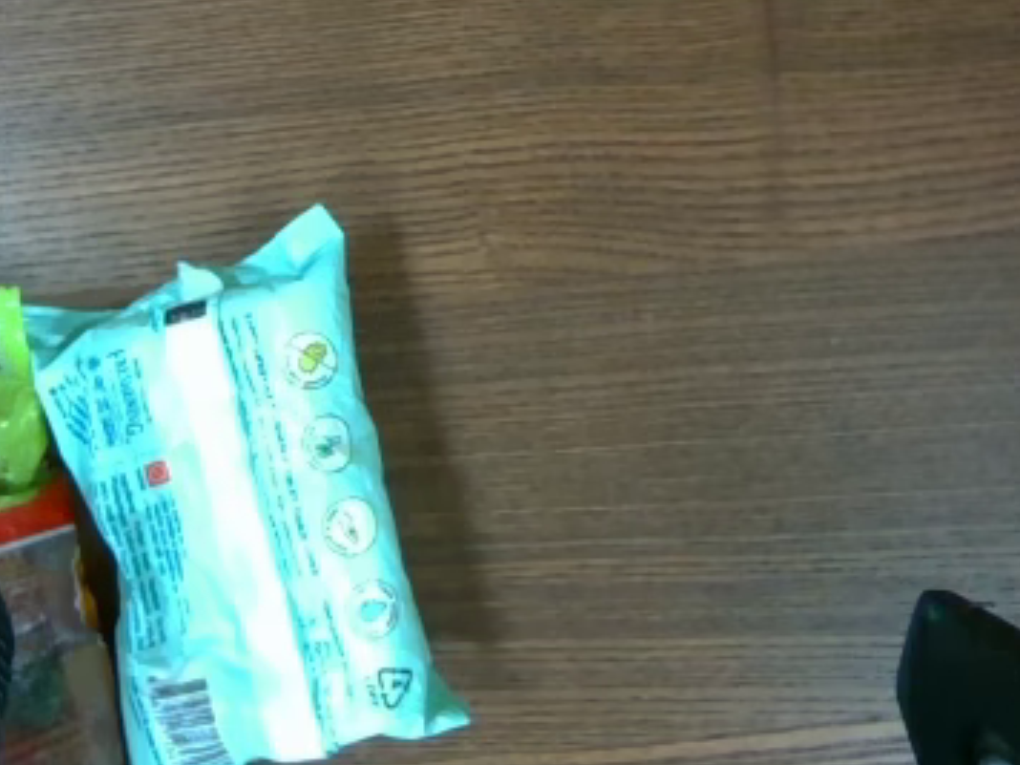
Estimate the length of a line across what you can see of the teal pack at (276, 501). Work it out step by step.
Actual span ≈ 6.5 cm
Opposite edges: (109, 545), (381, 474)
Apparent span = sqrt((381 - 109)^2 + (545 - 474)^2) = 281 px
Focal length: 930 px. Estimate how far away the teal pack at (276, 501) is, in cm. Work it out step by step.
Distance from the camera = focal length * actual span / apparent span = 930 * 6.5 / 281 = 21.5 cm
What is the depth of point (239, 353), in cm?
20.6
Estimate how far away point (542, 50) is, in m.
0.235
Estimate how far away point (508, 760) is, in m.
0.233
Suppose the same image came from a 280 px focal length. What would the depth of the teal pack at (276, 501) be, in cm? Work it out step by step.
Distance from the camera = focal length * actual span / apparent span = 280 * 6.5 / 281 = 6.5 cm
